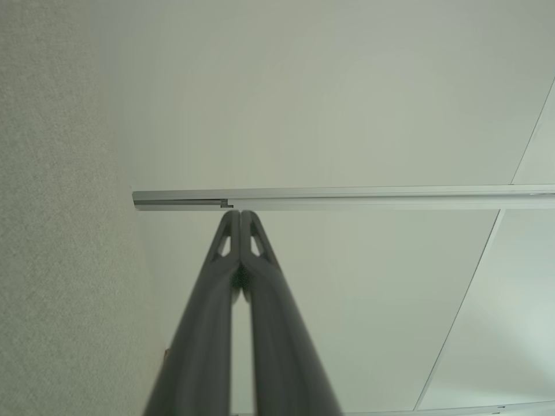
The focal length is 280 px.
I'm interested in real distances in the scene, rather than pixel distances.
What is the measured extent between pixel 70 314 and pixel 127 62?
1.769 feet

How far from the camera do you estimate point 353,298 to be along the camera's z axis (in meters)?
0.976

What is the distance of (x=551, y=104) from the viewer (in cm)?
71.6

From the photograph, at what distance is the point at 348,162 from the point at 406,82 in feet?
0.702

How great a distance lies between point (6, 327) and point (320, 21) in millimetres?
672

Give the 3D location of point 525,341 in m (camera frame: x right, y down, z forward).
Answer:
(0.952, 0.514, 1.164)

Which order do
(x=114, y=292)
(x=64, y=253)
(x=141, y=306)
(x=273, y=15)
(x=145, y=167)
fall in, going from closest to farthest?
1. (x=64, y=253)
2. (x=114, y=292)
3. (x=141, y=306)
4. (x=273, y=15)
5. (x=145, y=167)

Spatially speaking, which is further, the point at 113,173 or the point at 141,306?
the point at 141,306

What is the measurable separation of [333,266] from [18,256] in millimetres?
817

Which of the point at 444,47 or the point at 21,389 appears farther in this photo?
the point at 444,47

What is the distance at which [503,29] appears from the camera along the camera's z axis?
2.038 feet

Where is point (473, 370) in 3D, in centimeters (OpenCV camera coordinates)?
(79.4, 66.0, 122.7)

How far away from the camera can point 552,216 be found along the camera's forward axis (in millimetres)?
881

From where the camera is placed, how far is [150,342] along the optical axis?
0.454 m

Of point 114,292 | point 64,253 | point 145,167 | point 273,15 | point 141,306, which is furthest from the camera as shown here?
point 145,167

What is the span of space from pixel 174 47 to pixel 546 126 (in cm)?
91.4

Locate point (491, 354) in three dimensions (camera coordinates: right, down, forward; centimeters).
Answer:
(84.0, 57.6, 118.9)

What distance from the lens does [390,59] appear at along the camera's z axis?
628mm

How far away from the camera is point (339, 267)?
909 millimetres

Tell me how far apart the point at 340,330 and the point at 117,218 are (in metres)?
0.931

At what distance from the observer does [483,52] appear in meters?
0.643

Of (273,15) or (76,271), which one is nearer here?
(76,271)

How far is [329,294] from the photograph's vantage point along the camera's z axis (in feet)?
3.148
